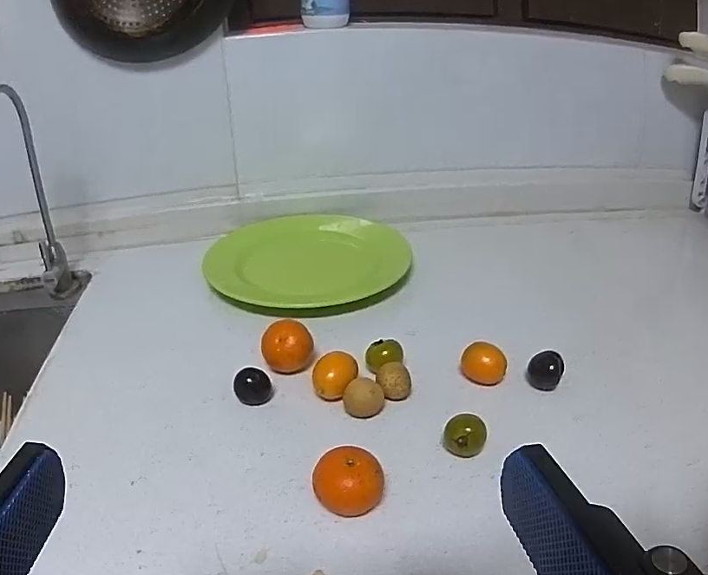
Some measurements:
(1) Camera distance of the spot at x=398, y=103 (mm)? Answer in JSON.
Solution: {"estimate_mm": 634}
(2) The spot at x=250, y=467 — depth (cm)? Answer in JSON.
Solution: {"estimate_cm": 32.5}
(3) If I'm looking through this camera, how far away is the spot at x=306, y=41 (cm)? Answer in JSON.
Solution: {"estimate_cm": 57.9}
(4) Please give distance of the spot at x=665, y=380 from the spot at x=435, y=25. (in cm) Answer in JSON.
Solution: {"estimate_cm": 48.9}
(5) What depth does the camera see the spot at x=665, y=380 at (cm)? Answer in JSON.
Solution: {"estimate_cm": 39.1}
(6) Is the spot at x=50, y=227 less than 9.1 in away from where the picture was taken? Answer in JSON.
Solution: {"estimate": false}
